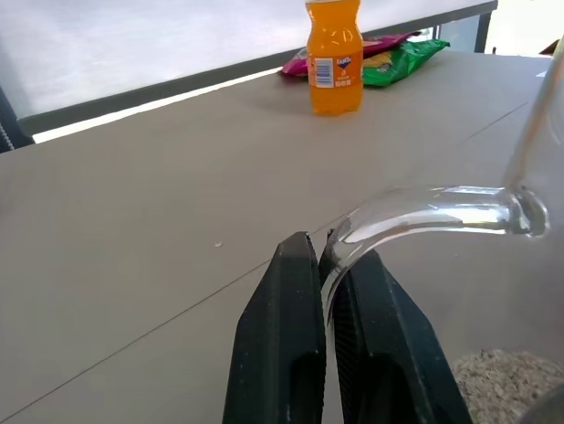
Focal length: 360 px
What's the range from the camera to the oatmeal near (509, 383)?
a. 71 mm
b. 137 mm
b. 137 mm
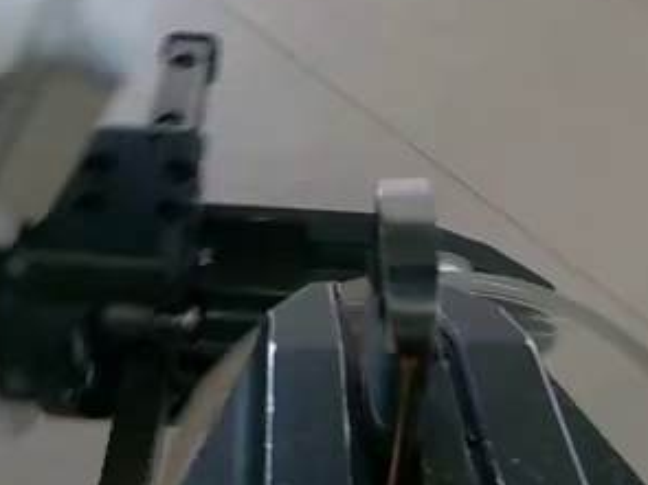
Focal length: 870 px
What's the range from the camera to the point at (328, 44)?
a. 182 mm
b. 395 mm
b. 395 mm
